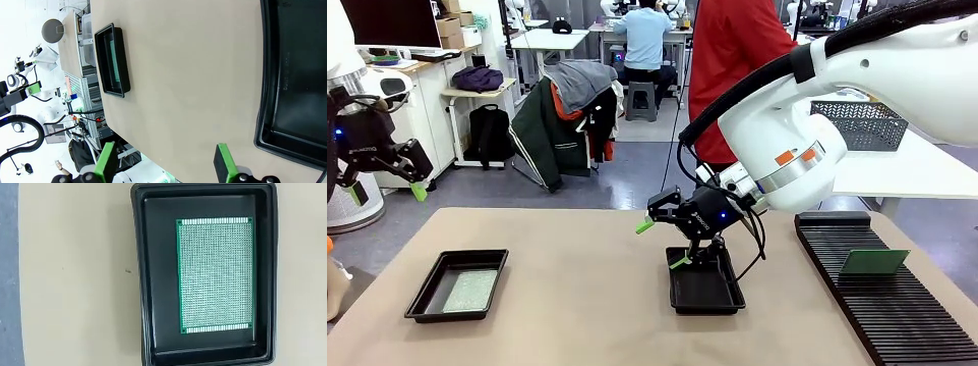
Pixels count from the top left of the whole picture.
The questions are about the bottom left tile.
What's the BCB at 214,276's width, in metres?
around 0.079 metres
The BCB at 214,276 — how long is it, in metres?
around 0.119 metres
